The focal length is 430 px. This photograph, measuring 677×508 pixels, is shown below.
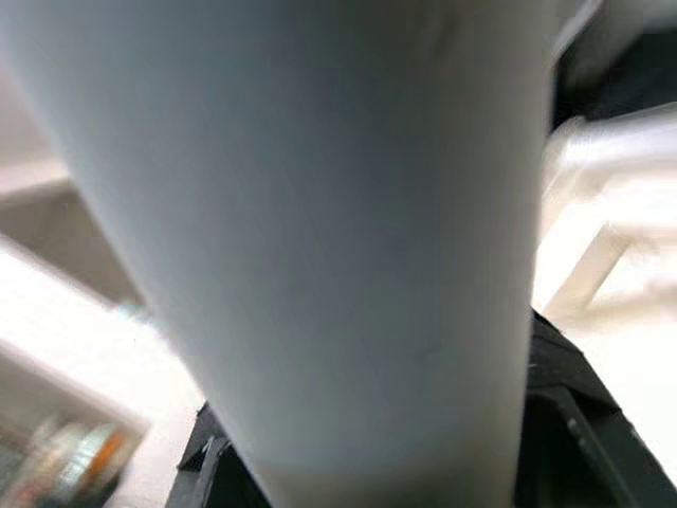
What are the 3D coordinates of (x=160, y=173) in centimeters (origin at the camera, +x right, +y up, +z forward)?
(-1.9, 0.8, 4.6)

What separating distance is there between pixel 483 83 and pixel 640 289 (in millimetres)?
294

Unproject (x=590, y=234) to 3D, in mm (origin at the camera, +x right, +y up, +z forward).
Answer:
(196, 10, 333)

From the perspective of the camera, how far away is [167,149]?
0.146 ft

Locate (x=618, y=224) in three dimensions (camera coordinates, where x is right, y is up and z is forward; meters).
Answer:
(0.206, 0.016, 0.315)

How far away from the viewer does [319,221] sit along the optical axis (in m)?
0.047

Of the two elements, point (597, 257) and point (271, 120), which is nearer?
point (271, 120)

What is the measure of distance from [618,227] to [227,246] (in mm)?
345

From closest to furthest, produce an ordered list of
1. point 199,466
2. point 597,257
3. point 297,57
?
point 297,57 → point 199,466 → point 597,257

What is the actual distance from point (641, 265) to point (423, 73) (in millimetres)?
311

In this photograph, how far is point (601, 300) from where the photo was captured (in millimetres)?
295

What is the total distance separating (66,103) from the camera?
1.77 inches

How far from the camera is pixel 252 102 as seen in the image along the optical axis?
42 millimetres

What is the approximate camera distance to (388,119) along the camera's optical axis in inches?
1.75

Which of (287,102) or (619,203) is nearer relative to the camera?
(287,102)

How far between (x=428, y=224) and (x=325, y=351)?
0.067 ft

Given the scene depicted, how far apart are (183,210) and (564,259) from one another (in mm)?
355

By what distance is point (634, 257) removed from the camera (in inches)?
11.54

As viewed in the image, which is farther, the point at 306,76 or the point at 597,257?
the point at 597,257

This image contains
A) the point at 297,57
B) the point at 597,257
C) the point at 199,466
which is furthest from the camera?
the point at 597,257

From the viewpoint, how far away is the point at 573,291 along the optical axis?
0.317 meters

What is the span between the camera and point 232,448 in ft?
0.203
